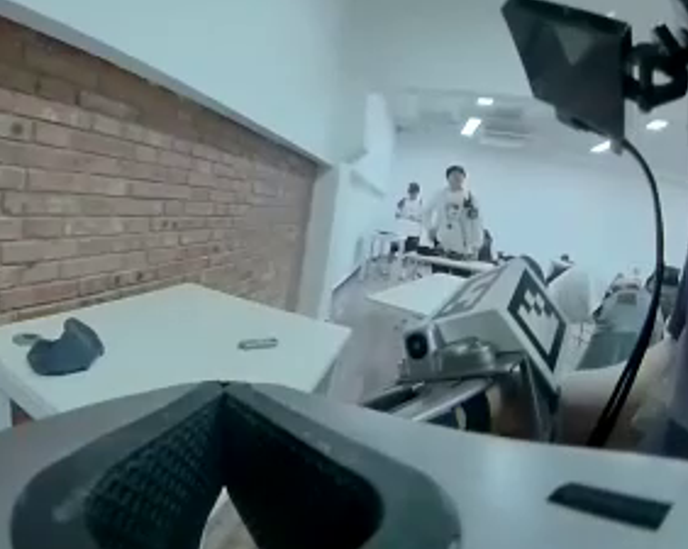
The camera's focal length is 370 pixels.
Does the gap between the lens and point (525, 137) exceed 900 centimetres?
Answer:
no
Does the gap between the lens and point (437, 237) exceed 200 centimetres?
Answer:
yes
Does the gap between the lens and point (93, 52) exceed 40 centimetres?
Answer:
yes
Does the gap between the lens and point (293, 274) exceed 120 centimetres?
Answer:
yes
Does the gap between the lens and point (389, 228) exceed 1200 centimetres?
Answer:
no
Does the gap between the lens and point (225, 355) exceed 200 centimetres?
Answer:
no
